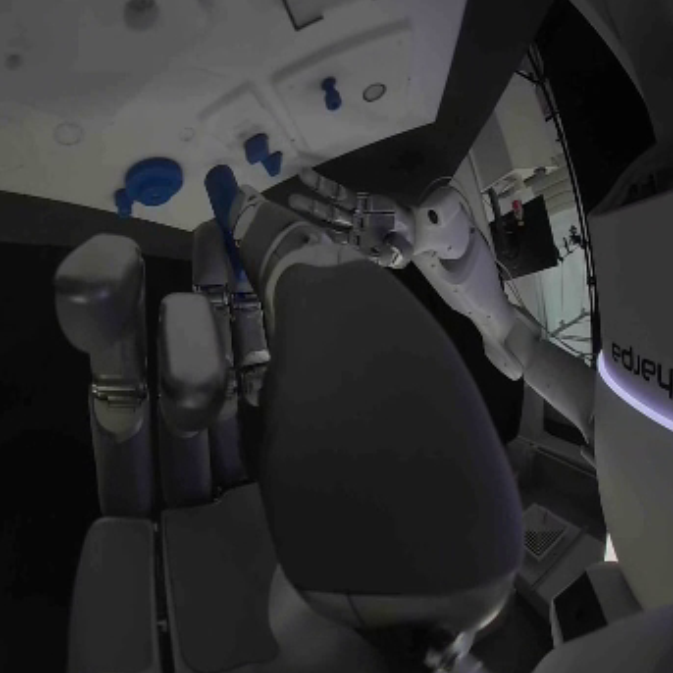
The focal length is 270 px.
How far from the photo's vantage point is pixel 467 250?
1.321ft

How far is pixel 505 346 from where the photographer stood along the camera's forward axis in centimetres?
50.8

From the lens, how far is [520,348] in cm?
48.6

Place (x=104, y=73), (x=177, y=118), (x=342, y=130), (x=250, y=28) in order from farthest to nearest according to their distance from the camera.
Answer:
(x=342, y=130)
(x=177, y=118)
(x=250, y=28)
(x=104, y=73)

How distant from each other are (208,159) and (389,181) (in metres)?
0.326

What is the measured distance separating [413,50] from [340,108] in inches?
3.26

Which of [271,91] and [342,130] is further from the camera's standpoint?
[342,130]

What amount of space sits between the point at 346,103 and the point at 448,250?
0.247 metres

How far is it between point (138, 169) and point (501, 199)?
6.624ft

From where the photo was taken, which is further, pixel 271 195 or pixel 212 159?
pixel 271 195

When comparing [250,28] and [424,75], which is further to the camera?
[424,75]

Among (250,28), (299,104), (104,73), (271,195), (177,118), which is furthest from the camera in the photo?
(271,195)

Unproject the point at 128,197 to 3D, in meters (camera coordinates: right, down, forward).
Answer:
(-0.211, -0.116, 0.202)

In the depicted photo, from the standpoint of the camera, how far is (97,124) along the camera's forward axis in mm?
114

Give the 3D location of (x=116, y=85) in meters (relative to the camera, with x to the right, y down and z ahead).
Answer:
(-0.131, -0.126, 0.096)

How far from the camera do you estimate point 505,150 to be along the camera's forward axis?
3.708 ft

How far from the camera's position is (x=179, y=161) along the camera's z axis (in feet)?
0.675

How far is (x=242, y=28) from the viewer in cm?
11.2

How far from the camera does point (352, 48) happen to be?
0.495ft

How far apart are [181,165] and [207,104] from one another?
78 mm

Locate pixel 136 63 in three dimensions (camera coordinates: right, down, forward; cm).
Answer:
(-11.1, -12.9, 9.1)

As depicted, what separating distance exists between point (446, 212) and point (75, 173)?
44.2 cm

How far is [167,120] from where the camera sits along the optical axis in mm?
152
